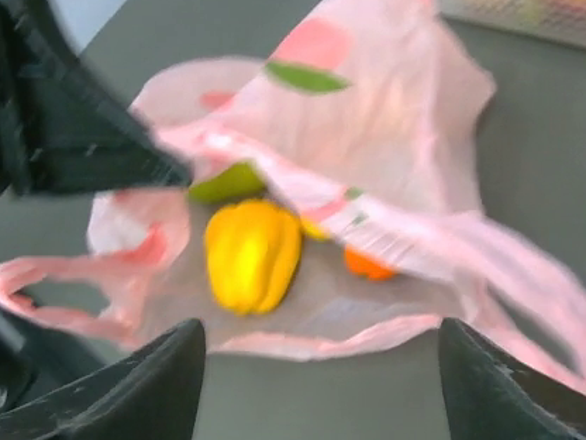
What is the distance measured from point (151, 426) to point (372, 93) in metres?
0.274

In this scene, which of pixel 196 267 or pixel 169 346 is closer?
pixel 169 346

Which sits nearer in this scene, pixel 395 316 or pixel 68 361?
pixel 395 316

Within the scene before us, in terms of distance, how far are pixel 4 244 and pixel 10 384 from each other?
19.2 centimetres

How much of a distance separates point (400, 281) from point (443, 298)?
0.125ft

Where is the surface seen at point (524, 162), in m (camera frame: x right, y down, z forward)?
(0.190, -0.047, 0.442)

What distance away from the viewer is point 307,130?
31.8cm

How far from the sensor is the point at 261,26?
2.205ft

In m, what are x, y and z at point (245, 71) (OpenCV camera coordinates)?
(-0.042, -0.135, 0.518)

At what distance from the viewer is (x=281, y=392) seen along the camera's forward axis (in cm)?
43.3

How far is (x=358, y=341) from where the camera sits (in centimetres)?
40.9

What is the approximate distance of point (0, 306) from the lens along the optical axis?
2.037 ft

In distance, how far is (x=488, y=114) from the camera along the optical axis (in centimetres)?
47.9

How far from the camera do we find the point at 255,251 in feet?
1.436

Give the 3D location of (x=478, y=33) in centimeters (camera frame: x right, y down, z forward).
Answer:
(17.9, -18.0, 53.0)

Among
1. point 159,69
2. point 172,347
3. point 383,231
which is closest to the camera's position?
point 172,347

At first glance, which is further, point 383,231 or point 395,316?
point 395,316

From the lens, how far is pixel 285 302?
467mm

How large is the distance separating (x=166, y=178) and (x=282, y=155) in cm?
6.3

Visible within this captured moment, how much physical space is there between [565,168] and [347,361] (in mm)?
231

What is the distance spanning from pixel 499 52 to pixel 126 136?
1.212ft

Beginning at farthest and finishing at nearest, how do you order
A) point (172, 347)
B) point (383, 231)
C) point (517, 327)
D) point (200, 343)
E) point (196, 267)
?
point (196, 267) > point (517, 327) > point (383, 231) > point (200, 343) > point (172, 347)

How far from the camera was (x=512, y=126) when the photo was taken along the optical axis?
46.4 cm
